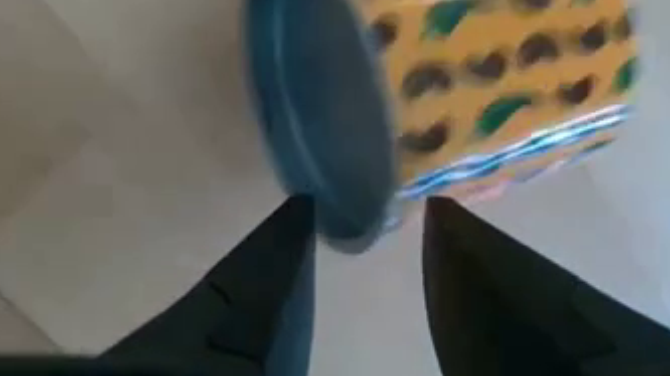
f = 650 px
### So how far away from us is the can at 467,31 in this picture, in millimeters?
113 mm

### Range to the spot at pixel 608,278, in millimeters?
231 mm

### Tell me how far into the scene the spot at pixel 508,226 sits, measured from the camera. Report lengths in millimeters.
205 mm

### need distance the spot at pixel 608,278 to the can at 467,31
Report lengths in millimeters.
149 mm

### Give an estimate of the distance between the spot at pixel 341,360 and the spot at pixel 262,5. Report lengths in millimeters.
99 mm

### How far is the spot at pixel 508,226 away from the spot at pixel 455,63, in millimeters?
105 mm

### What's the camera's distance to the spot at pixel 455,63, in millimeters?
112 mm

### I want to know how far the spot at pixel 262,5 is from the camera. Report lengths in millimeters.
141 mm

